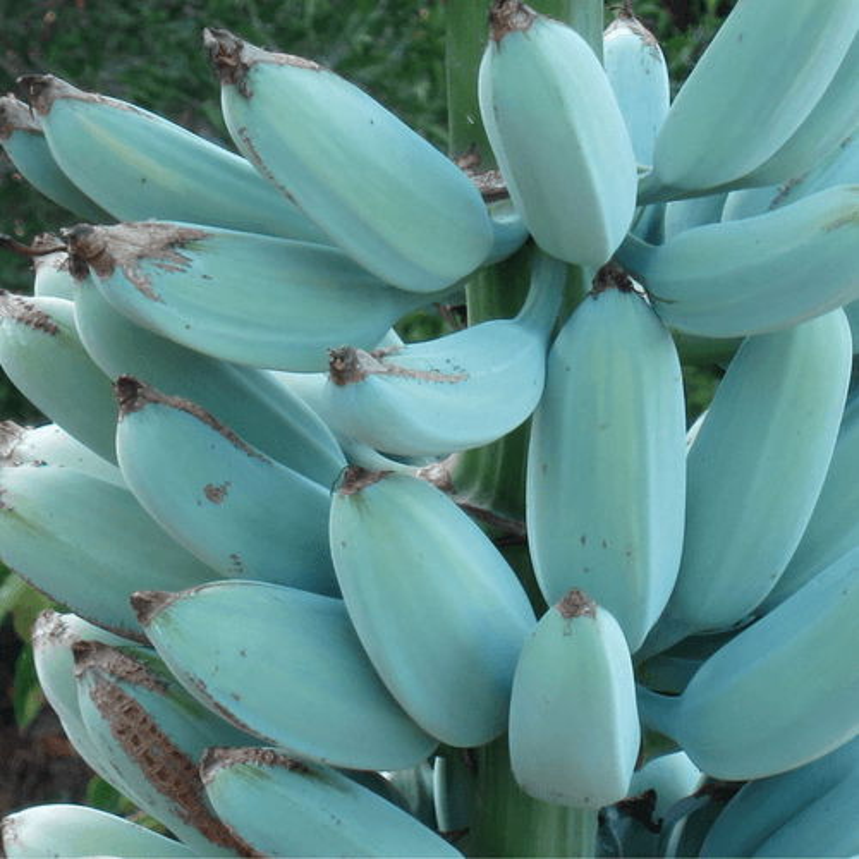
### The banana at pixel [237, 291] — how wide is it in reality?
approximately 1.8 in

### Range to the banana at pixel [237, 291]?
approximately 23.7 in

